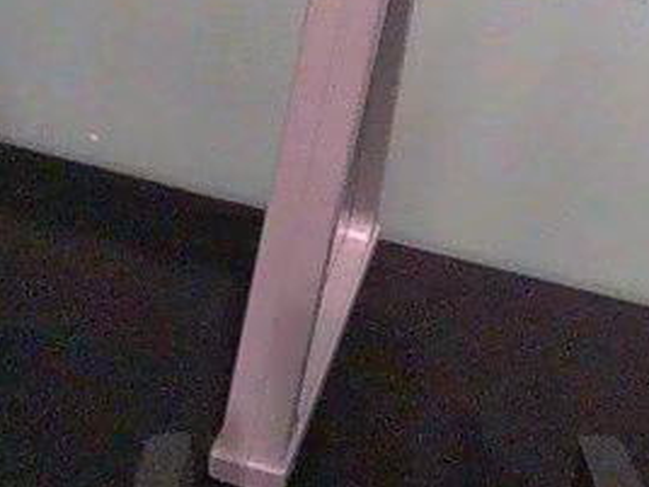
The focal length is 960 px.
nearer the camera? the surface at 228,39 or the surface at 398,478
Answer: surface at 398,478
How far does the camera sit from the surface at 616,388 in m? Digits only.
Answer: 0.393
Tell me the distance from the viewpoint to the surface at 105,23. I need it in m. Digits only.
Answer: 0.448
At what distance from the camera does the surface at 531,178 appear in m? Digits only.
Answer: 0.439
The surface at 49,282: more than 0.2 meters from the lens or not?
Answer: Yep.
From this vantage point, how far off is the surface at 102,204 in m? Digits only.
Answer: 0.449
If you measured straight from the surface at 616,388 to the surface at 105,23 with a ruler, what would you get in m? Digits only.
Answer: 0.282
